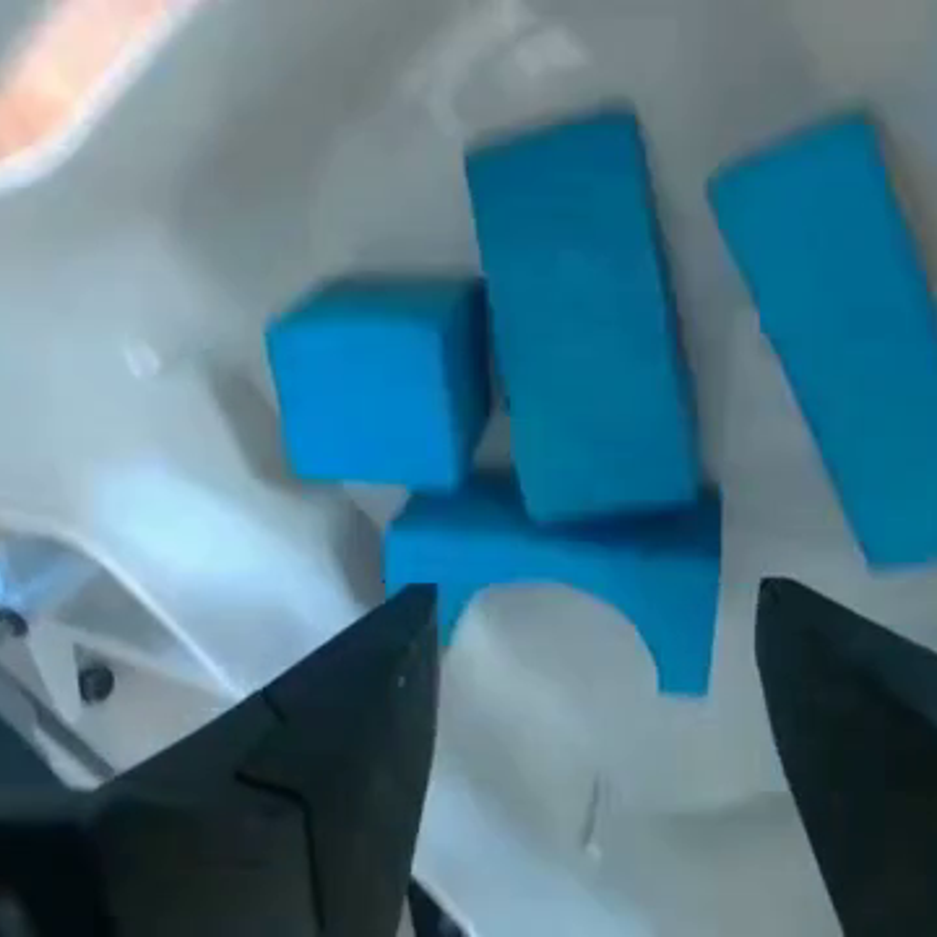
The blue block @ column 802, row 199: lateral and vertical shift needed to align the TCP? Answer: Right by 30 millimeters and up by 50 millimeters
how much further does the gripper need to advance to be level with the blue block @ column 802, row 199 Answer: Roughly 34 millimeters
